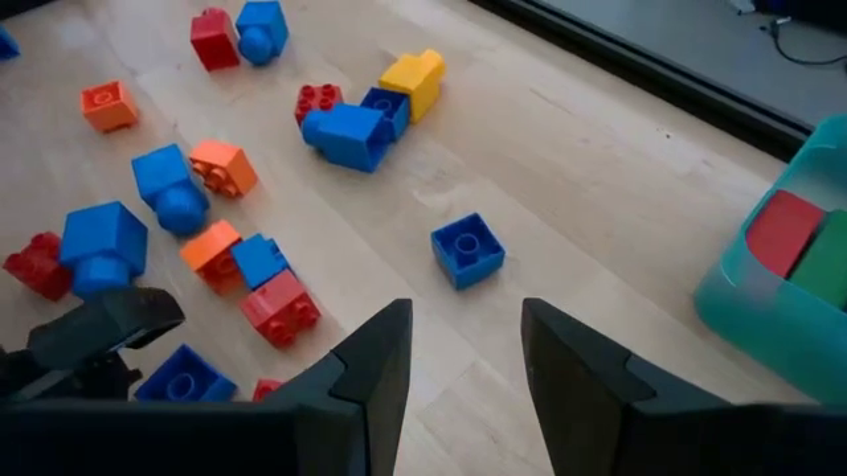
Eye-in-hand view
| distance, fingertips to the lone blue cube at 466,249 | 14.5 cm |
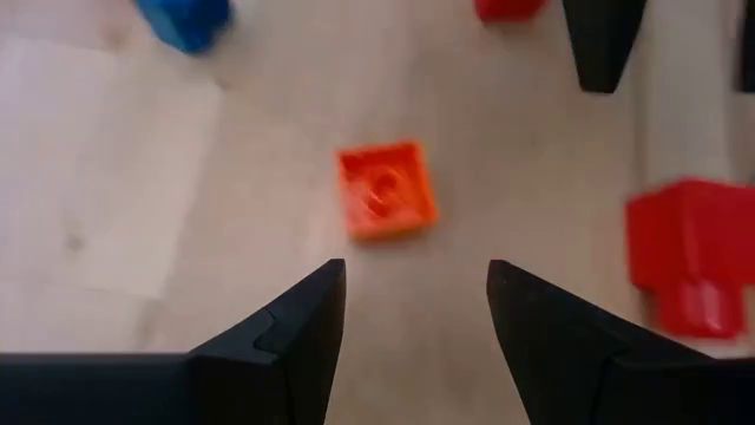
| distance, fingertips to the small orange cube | 4.2 cm |
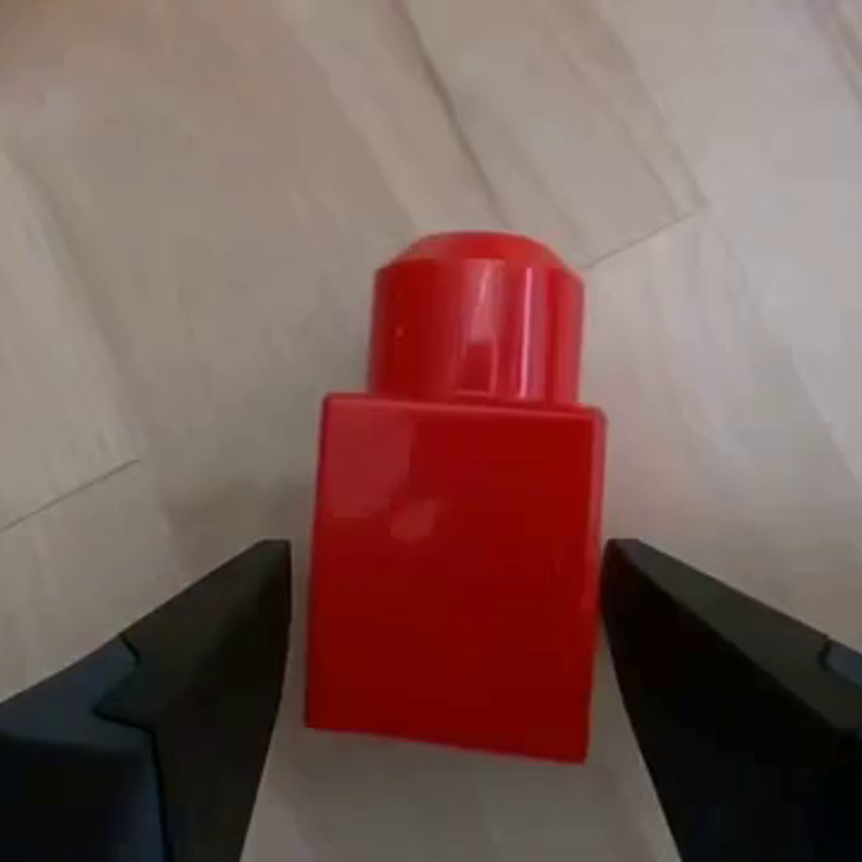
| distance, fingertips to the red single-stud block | 3.1 cm |
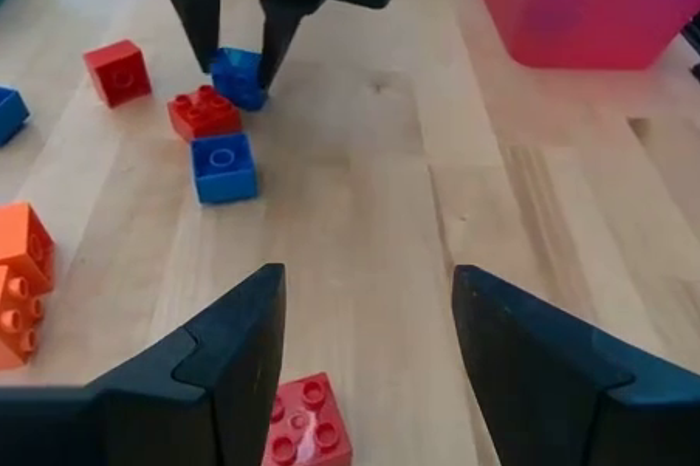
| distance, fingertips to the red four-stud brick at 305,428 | 9.6 cm |
